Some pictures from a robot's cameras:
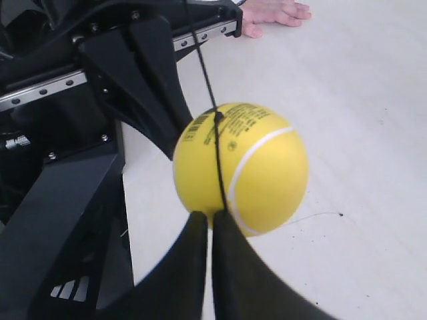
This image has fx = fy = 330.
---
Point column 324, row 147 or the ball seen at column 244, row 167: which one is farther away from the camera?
point column 324, row 147
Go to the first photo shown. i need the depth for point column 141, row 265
31.7 cm
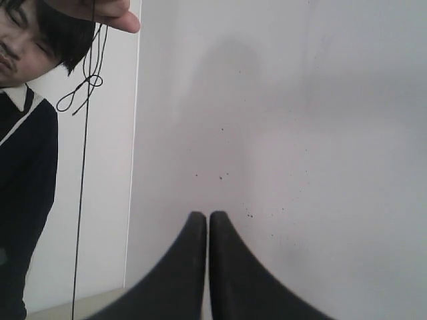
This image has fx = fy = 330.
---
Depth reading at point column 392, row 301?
65.3 cm
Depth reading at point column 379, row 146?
69.8 cm
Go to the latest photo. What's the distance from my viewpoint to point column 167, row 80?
115.5 cm
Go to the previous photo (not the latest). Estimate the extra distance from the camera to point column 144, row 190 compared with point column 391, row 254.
10.9 cm
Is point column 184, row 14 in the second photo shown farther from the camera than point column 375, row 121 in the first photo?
yep
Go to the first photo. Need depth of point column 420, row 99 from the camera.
39.4 cm
